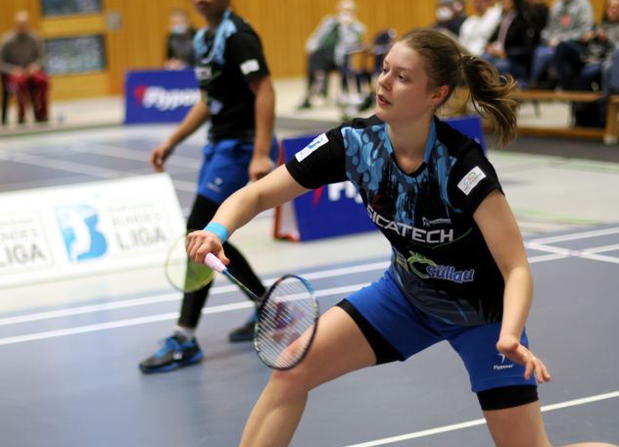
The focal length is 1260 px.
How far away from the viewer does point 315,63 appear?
21573 mm

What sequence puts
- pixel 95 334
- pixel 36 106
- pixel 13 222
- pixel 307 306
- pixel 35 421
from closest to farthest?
pixel 307 306
pixel 35 421
pixel 95 334
pixel 13 222
pixel 36 106

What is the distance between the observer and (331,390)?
5.63 meters

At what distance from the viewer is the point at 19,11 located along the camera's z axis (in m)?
25.2

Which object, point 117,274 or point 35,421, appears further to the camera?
point 117,274

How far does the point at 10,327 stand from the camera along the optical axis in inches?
286

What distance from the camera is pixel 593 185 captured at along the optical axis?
37.4 feet

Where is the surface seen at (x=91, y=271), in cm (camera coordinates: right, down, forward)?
(-149, 32, 863)

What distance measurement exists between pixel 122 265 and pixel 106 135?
10.5 metres

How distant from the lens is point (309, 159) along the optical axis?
3689 millimetres

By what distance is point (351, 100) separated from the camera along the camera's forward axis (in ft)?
67.5

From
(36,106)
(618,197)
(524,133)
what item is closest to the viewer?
(618,197)

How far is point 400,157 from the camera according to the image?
359 centimetres

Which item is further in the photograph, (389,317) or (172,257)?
(172,257)

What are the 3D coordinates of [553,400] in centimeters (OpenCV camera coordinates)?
(101, 73, 523)

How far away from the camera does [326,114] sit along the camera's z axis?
20.3m

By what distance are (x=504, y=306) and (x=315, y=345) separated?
1.77 feet

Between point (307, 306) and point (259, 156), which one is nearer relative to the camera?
point (307, 306)

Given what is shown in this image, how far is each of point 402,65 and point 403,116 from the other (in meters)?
0.14

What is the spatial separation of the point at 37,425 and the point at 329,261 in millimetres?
3624

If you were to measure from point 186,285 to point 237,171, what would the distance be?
64cm

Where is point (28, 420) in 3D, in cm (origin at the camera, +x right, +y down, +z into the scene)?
(-121, 84, 542)

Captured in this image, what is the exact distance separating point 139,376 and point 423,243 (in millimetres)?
2815
